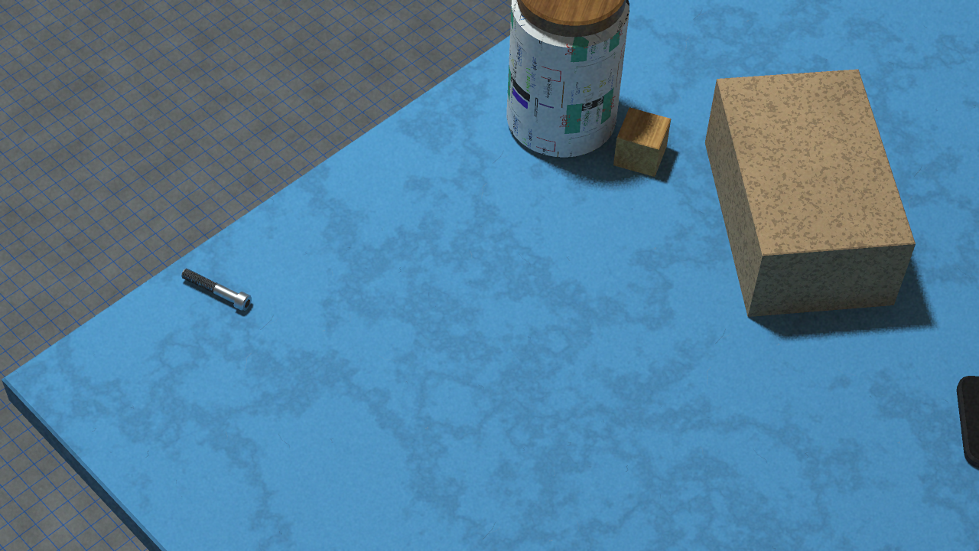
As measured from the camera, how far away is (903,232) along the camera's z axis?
46.67 inches

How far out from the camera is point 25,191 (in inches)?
96.91

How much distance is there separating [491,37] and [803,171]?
1.492 meters

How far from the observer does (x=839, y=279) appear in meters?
1.204

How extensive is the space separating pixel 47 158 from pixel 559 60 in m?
1.446

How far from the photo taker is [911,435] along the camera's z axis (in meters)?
1.173

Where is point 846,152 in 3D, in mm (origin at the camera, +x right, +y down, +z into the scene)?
(251, -86, 1227)

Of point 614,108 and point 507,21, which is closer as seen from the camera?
point 614,108

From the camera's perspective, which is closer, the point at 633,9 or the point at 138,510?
the point at 138,510

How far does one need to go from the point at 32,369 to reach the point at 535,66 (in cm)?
40.7

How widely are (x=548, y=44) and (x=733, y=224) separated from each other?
186 millimetres

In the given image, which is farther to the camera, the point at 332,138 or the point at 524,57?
the point at 332,138

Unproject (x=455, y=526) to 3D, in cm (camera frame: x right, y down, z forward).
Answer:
(-2.2, 16.2, 112.4)

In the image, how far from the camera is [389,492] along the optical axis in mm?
1138

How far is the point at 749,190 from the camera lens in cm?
120.5

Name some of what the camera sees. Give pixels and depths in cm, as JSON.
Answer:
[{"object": "bolt", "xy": [219, 289], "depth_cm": 122.1}, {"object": "box", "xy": [807, 193], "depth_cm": 120.4}]

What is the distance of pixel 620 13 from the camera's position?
121.9 cm

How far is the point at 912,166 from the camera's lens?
131.6cm
